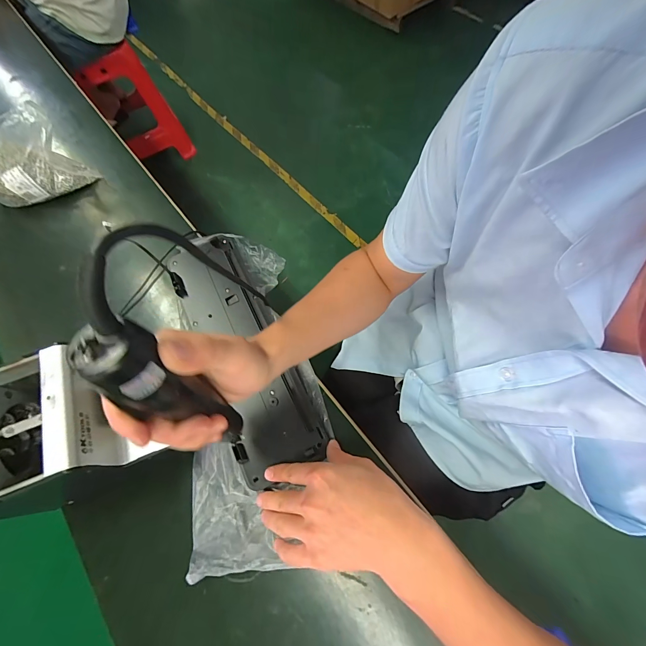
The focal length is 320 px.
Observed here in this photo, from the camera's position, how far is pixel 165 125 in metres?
1.401

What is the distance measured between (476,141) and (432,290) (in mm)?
288

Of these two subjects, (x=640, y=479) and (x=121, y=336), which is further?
(x=640, y=479)

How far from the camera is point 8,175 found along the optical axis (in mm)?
531

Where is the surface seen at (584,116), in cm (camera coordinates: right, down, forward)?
(15.8, -12.5, 19.1)

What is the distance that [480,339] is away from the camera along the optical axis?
0.341 metres

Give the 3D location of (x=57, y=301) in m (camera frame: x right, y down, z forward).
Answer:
(-0.437, -0.036, 0.521)

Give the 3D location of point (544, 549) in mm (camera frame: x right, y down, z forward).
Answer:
(624, 639, 894)

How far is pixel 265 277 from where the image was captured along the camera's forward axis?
0.535m

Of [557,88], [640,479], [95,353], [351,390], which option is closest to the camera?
[95,353]

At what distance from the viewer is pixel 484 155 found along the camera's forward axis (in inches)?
9.29

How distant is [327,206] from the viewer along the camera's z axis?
4.645ft

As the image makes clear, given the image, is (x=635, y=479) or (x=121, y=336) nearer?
(x=121, y=336)

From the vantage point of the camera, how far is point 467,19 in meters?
1.868

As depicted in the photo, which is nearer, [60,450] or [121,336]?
[121,336]

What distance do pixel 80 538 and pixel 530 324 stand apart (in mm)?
539

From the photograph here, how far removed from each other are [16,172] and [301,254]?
0.874 meters

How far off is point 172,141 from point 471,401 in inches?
64.94

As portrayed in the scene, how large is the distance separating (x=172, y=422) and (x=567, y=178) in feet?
0.966

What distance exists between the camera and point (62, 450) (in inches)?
10.90

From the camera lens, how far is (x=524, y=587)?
849 millimetres

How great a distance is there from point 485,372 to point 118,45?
1606mm

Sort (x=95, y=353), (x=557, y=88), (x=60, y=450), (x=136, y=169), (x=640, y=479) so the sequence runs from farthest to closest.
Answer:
(x=136, y=169)
(x=60, y=450)
(x=640, y=479)
(x=557, y=88)
(x=95, y=353)
